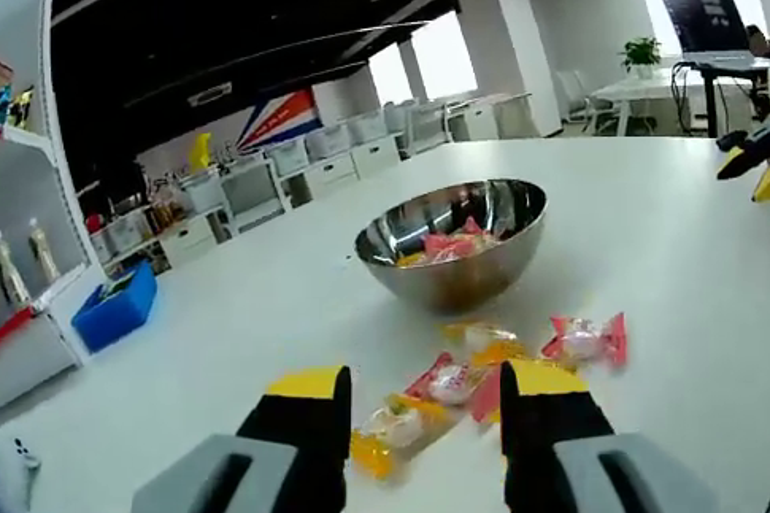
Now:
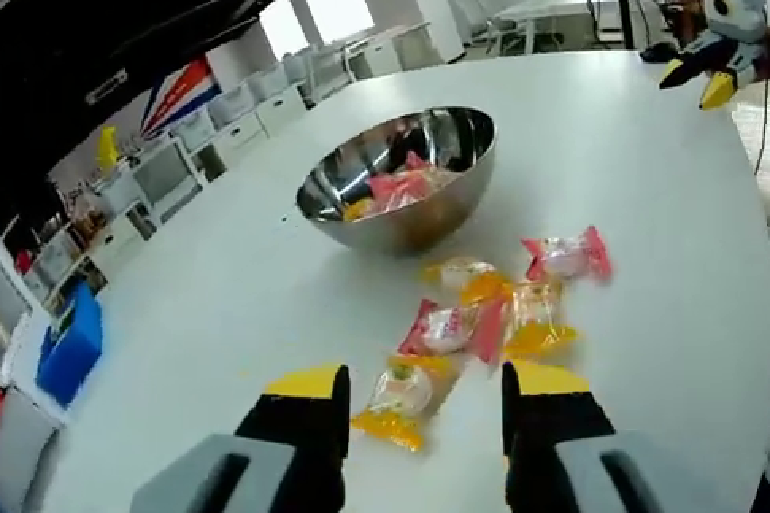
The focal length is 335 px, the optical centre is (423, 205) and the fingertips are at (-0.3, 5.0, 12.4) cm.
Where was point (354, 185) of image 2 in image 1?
[410, 237]
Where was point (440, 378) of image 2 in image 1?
[433, 424]
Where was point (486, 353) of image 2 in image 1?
[481, 412]
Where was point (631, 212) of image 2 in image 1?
[667, 304]
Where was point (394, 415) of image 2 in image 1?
[376, 442]
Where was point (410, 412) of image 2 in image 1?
[392, 443]
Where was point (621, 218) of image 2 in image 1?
[655, 310]
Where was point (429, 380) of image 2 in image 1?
[421, 422]
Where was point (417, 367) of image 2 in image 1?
[413, 408]
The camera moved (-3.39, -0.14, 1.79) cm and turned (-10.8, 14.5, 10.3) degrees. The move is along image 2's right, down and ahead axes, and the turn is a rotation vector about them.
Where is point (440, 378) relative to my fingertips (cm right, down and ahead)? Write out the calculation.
Match in image 1: (433, 424)
Lens distortion: too large to triangulate
Depth ≈ 20.3 cm
Right of the camera ≈ 1.1 cm
Down from the camera ≈ 11.6 cm
From the fingertips = (right, down, depth) − fingertips = (1.1, 11.6, 20.3) − (-0.3, 5.0, 12.4) = (1.4, 6.6, 7.9) cm
Between the fingers? no
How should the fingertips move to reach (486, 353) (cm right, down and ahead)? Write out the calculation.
Match in image 1: (481, 412)
Lens distortion: too large to triangulate
Depth ≈ 19.9 cm
Right of the camera ≈ 4.1 cm
Down from the camera ≈ 9.5 cm
From the fingertips = (right, down, depth) − fingertips = (4.1, 9.5, 19.9) − (-0.3, 5.0, 12.4) = (4.4, 4.5, 7.5) cm
Between the fingers? no
